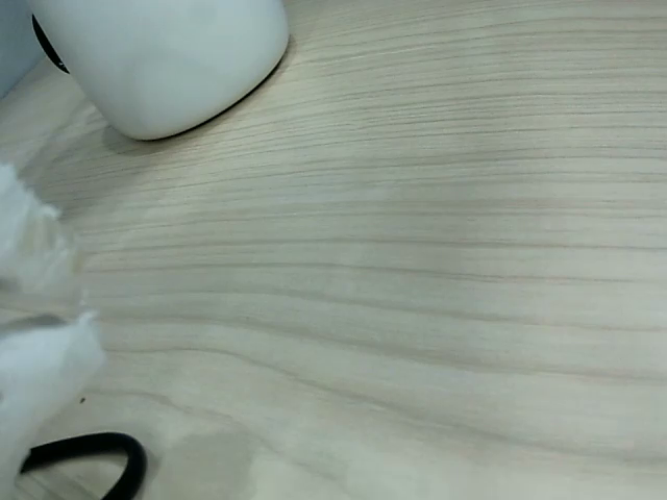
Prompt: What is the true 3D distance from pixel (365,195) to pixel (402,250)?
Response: ~0.014 metres

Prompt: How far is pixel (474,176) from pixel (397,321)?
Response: ~0.024 metres

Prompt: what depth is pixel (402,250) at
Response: ~0.079 metres

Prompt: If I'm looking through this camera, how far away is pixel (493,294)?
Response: ~0.069 metres

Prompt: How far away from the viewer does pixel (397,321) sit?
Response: ~0.072 metres

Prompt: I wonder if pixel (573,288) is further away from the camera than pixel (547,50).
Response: nope

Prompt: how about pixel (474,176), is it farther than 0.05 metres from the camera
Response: yep

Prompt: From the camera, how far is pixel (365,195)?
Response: ~0.089 metres

